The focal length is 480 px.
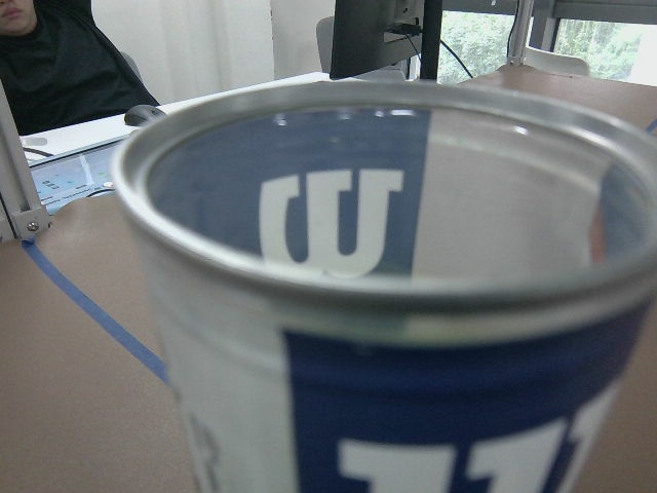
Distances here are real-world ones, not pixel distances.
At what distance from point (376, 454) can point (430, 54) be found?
1.10 m

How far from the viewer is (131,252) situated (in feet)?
1.45

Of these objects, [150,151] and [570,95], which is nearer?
[150,151]

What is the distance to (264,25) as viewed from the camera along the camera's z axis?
7.098ft

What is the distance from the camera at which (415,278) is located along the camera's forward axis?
0.19 meters

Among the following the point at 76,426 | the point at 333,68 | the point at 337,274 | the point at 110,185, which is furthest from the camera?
the point at 333,68

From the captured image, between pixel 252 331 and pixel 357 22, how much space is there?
94.7 centimetres

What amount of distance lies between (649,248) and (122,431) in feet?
0.90

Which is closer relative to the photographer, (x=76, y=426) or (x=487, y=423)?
(x=487, y=423)

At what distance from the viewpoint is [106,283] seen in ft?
1.31

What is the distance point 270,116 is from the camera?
0.535ft

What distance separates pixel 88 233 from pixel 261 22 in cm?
198.1

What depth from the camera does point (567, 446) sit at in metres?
0.15

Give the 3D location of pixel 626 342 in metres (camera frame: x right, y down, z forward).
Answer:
(0.107, 0.034, 0.170)

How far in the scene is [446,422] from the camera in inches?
4.11

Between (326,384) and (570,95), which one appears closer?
(326,384)

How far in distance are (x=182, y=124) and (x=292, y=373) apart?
8.9 centimetres

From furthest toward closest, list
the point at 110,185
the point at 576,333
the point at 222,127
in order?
the point at 110,185 → the point at 222,127 → the point at 576,333

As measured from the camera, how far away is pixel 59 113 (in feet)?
4.27

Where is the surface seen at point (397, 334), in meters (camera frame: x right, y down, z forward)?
(0.014, 0.017, 0.093)

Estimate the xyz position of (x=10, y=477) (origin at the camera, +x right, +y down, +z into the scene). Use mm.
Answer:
(-168, 121, 250)

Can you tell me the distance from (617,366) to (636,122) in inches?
31.86

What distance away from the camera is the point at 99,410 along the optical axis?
0.946 ft
